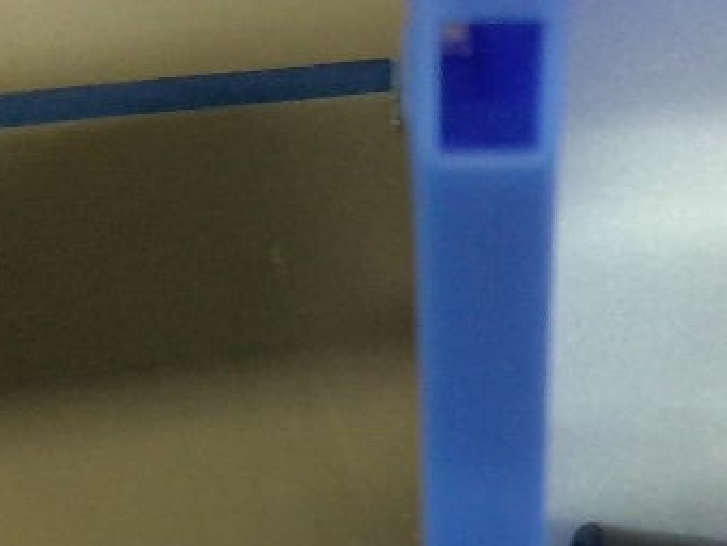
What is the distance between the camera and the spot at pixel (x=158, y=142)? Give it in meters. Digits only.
0.314
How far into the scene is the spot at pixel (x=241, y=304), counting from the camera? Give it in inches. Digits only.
12.8
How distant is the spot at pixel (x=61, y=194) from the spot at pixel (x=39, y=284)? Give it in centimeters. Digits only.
3.0
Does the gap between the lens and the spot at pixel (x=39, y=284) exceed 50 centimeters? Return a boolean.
false
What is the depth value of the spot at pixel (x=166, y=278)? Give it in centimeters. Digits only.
32.4
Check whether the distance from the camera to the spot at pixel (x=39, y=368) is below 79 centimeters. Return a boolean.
true
